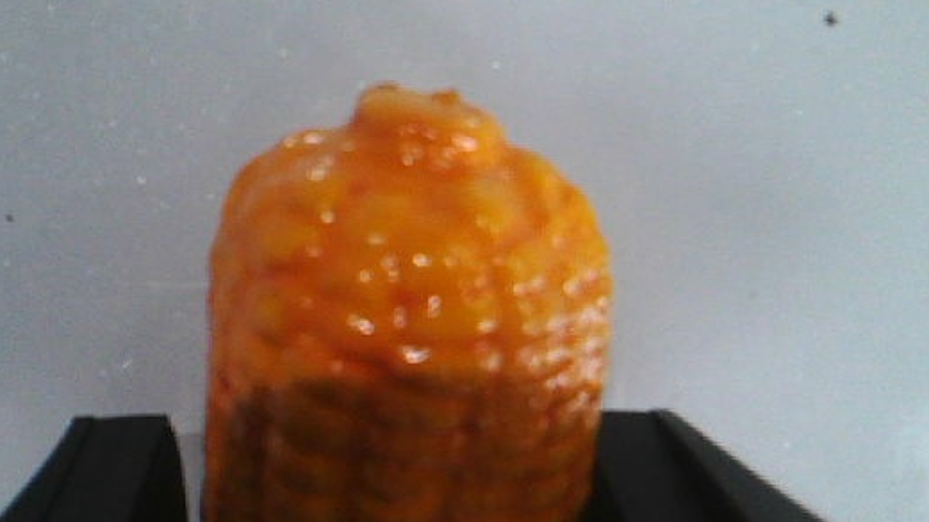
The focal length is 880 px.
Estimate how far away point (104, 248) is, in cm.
12.8
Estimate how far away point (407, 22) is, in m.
0.12
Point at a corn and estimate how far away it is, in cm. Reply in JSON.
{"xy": [409, 287], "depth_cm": 8.5}
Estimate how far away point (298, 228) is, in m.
0.09
